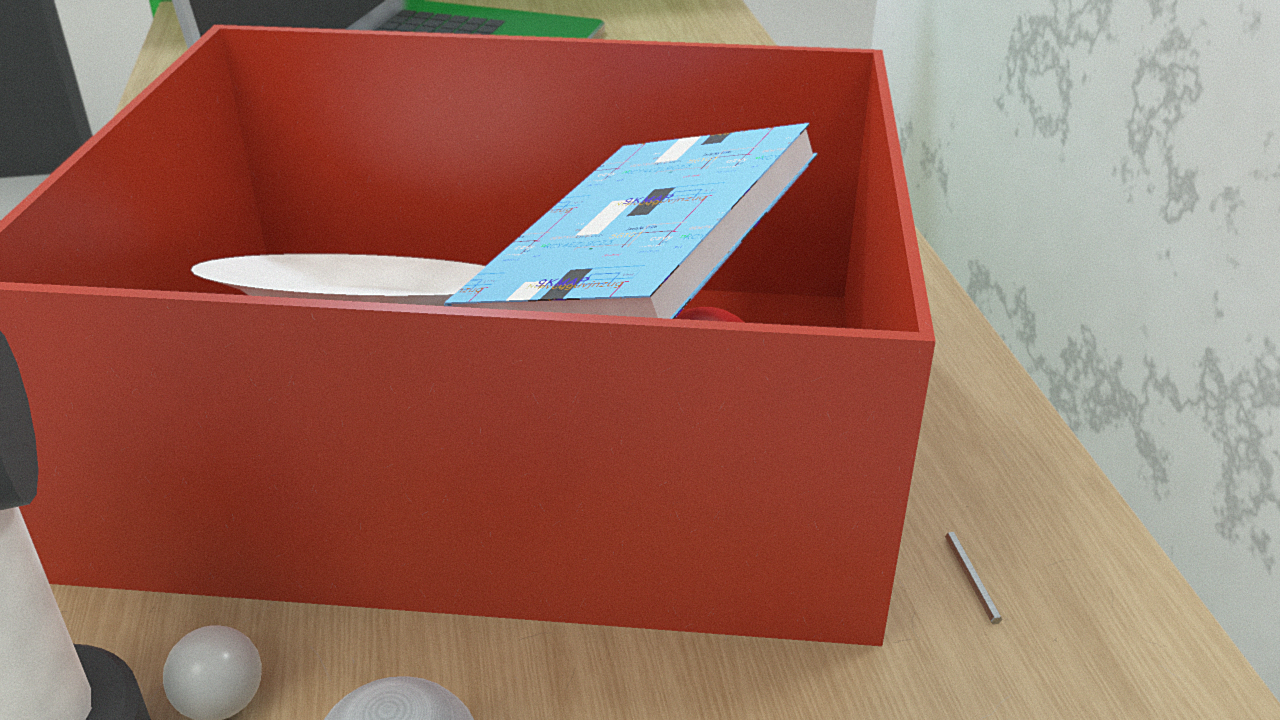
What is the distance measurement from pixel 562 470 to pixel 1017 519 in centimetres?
25.7

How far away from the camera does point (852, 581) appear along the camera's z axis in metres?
0.531

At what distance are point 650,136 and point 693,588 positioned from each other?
0.309 m

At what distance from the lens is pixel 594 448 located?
50.1 cm

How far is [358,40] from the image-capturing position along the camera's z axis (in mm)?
720

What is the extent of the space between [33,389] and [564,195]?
0.350 m

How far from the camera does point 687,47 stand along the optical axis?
2.304 ft

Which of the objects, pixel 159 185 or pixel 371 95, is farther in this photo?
pixel 371 95

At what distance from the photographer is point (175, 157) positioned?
67.7 cm

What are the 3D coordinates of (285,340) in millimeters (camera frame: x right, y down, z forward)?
(-142, -8, 484)

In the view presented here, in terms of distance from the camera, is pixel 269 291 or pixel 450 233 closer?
pixel 269 291

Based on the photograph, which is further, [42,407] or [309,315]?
[42,407]

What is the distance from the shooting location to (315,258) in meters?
0.718

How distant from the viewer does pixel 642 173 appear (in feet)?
2.074

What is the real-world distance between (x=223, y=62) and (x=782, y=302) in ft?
1.241

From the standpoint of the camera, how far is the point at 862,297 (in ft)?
2.218

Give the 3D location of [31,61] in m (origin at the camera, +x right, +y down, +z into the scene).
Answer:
(-1.365, -0.669, 2.700)
